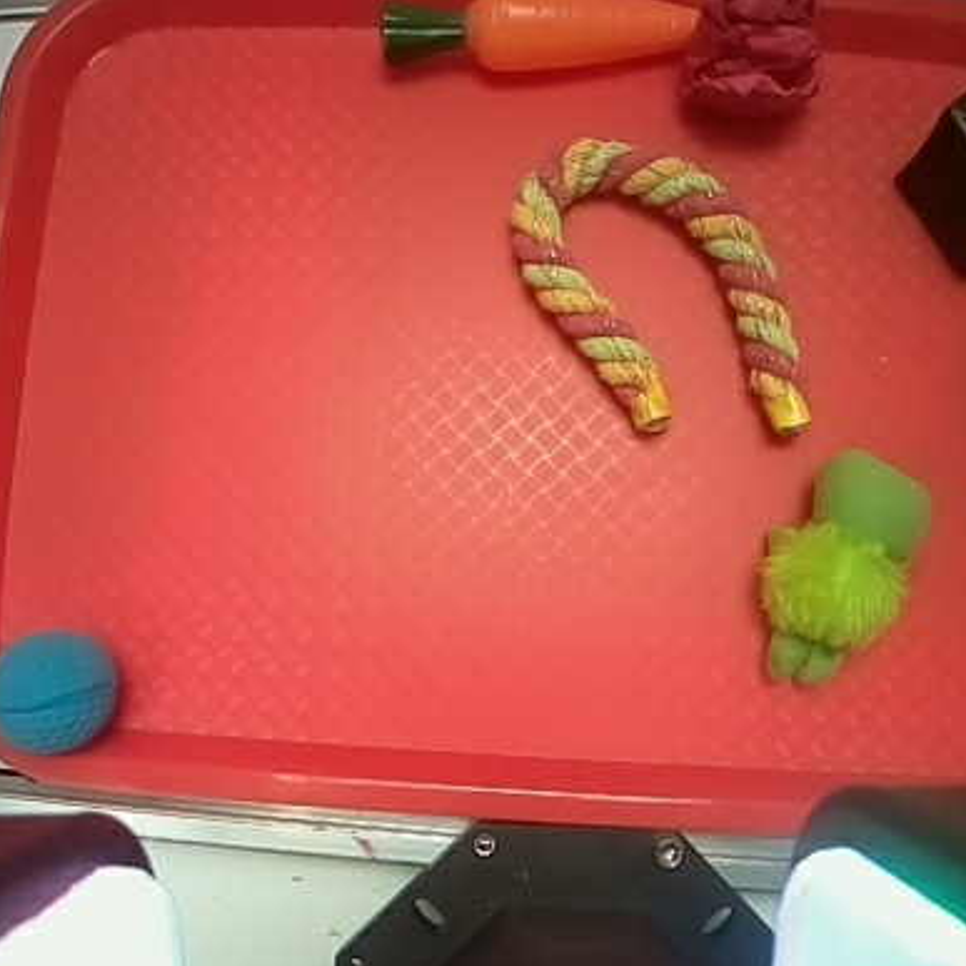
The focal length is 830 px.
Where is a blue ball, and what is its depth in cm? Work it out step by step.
Location: (56, 692)
Edges: (53, 632), (53, 755)
Apparent span = 755 - 632 = 123 px
True span ≈ 3.9 cm
Depth = focal length * true span / apparent span = 830 * 3.9 / 123 = 26.3 cm
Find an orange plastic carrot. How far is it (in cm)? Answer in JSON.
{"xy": [552, 28], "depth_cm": 28.7}
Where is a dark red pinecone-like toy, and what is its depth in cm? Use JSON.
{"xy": [750, 41], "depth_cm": 26.5}
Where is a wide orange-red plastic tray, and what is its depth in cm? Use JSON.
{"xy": [318, 580], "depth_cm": 28.9}
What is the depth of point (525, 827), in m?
0.26
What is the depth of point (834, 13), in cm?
28.9
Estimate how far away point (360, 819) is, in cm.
28.3
